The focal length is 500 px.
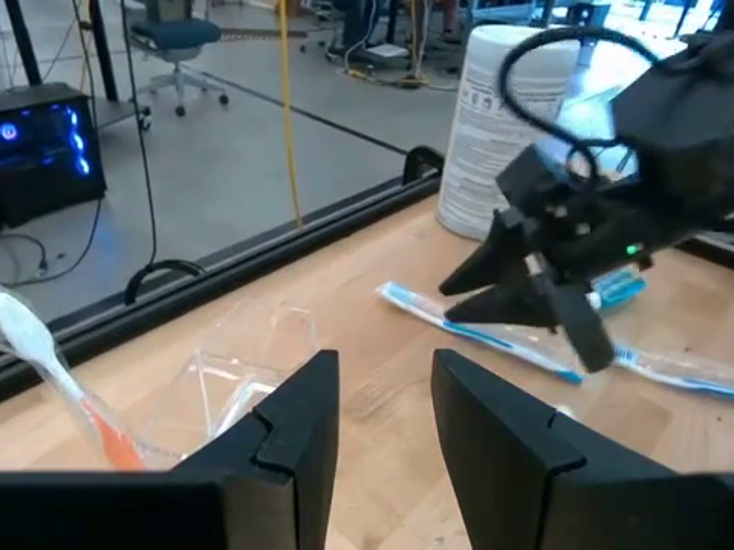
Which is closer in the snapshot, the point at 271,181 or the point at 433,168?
the point at 433,168

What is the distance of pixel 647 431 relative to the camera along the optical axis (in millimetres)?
373

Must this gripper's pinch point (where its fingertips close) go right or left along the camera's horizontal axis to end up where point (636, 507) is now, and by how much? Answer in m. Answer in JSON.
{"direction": "right", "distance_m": 0.021}

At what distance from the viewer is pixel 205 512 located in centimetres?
3.5

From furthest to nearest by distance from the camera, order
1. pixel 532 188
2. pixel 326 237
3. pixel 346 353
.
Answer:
pixel 326 237 > pixel 346 353 > pixel 532 188

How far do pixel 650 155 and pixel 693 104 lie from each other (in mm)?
30

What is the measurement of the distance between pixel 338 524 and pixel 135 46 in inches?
142.09

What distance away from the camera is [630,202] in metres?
0.31

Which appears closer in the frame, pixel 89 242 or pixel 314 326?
pixel 314 326

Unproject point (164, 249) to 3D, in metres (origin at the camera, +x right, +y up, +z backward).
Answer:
(-0.823, 0.102, -1.962)

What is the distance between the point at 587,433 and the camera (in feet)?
0.23

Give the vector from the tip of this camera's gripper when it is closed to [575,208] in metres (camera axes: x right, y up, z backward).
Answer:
(0.124, 0.061, -0.203)

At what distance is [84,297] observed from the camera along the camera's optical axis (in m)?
1.68

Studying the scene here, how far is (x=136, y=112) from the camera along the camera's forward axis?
2816 mm

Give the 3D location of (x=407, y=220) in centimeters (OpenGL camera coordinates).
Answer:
(4.8, 6.5, -60.4)

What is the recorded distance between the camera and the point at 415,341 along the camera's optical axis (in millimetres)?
430

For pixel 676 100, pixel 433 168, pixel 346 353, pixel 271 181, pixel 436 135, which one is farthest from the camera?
pixel 436 135

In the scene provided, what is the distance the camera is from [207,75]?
3.88 metres

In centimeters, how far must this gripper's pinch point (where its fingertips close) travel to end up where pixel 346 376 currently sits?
28.6

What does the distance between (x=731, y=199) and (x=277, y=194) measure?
7.419 ft

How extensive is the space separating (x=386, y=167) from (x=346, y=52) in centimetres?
208.6

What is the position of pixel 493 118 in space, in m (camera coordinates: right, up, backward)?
(0.124, 0.155, -0.500)

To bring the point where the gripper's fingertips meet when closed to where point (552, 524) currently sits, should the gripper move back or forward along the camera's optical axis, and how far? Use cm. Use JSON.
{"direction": "back", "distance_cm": 5.0}

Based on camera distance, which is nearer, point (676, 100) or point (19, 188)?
point (676, 100)

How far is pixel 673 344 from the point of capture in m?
0.46

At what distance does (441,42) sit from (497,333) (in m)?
4.63

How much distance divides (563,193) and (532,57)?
0.720 feet
